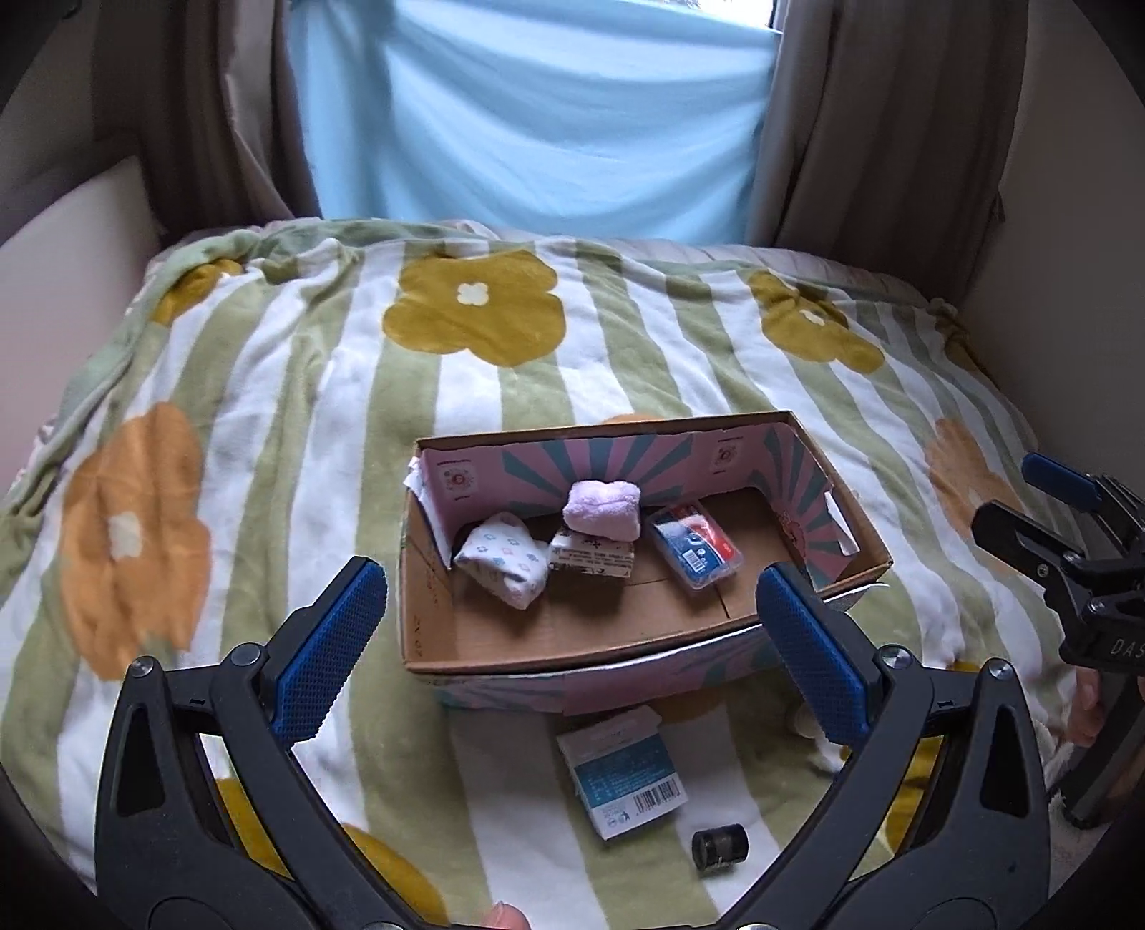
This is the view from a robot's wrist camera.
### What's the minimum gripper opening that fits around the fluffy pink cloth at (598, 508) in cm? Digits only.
5.5

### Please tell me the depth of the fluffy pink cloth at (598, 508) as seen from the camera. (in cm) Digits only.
31.7

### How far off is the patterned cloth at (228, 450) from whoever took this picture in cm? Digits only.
34.9

